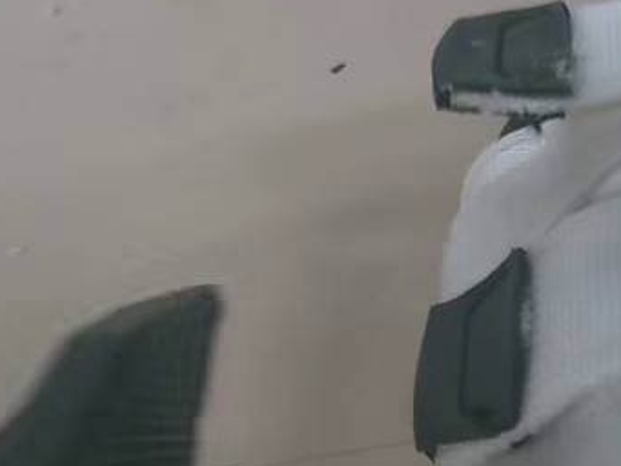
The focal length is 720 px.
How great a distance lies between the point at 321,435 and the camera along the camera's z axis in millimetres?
124

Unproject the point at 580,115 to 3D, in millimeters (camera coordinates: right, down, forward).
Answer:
(33, -15, 84)

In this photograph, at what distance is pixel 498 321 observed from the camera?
0.250 feet

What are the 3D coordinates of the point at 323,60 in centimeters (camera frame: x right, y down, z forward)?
(0.4, -4.9, 20.6)

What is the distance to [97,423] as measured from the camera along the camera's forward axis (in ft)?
0.225

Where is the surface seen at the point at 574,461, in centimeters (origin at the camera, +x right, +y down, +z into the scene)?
(2.5, 2.1, 6.3)

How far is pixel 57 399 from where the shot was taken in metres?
0.072

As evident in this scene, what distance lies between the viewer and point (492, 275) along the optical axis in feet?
0.272

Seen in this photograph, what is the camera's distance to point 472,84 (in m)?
0.088

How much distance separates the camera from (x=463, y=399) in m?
0.075

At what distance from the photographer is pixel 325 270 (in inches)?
5.94

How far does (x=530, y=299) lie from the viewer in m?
0.076
